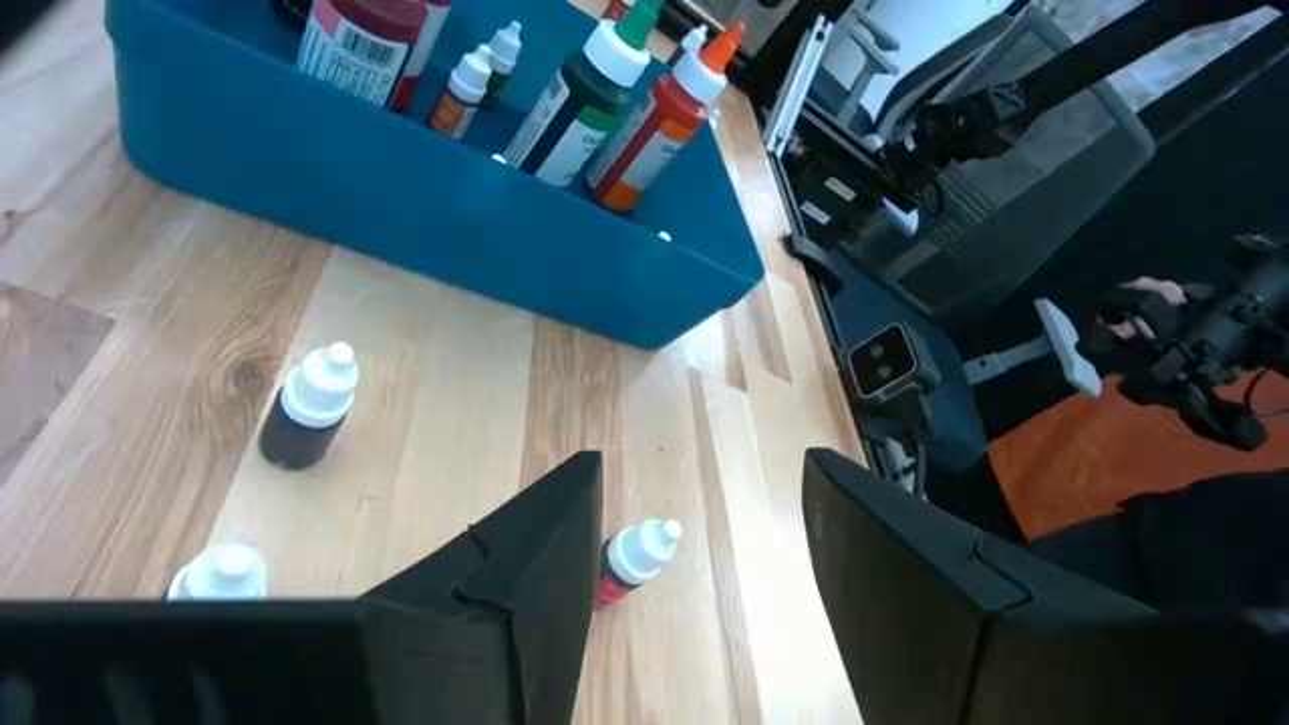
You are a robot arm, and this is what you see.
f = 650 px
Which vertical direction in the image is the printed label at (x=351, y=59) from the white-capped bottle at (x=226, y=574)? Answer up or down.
Up.
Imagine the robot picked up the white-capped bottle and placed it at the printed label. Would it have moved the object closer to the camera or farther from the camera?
Farther.
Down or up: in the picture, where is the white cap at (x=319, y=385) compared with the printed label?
Down.
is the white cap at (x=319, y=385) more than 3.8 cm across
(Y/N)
N.
